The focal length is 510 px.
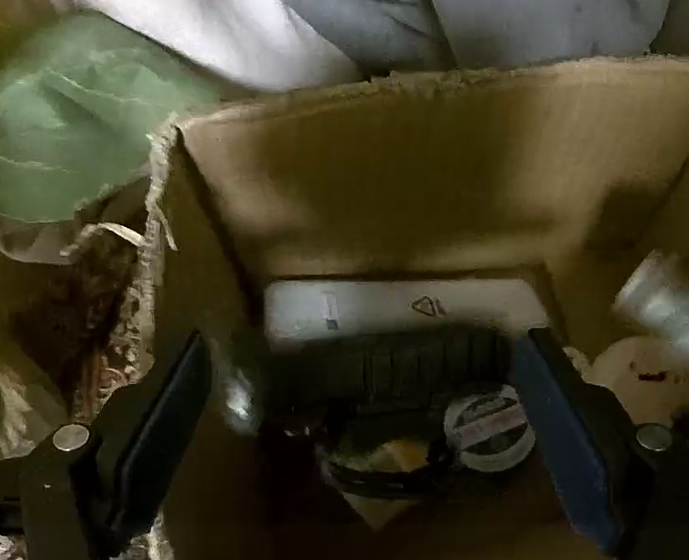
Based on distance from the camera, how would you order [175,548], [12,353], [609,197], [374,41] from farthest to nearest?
[374,41] > [609,197] > [12,353] > [175,548]

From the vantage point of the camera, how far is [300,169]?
0.171 metres

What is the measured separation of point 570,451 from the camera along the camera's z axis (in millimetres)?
80

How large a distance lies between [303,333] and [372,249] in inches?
1.88

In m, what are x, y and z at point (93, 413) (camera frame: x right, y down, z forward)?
(-0.139, 0.078, 0.255)

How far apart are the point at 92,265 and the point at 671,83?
0.310m

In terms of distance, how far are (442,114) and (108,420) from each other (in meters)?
0.133

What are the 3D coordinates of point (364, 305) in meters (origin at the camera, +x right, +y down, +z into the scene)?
(0.009, 0.011, 0.226)

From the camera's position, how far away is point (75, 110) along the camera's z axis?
137mm

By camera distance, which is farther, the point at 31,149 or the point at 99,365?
the point at 99,365

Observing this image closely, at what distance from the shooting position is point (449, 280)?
24.9cm

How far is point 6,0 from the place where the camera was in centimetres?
13.1

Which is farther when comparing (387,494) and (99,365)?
(99,365)

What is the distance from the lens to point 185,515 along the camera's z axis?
0.109m

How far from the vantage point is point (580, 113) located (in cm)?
16.5

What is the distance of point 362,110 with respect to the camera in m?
0.153

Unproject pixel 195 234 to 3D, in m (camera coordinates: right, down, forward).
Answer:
(-0.048, -0.014, 0.160)

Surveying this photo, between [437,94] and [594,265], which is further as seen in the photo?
[594,265]

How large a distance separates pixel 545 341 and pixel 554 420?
0.020 meters

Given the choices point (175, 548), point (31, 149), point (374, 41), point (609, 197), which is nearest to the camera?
point (175, 548)

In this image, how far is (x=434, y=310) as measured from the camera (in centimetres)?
23.0

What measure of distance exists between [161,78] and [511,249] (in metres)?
0.179

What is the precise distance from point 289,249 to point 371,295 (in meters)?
0.043
